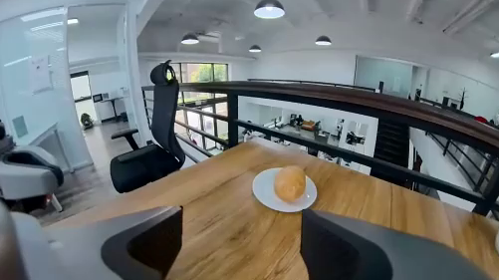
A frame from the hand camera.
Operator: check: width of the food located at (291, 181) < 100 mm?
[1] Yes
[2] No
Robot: 1
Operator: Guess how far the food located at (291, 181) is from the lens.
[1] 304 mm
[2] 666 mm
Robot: 1
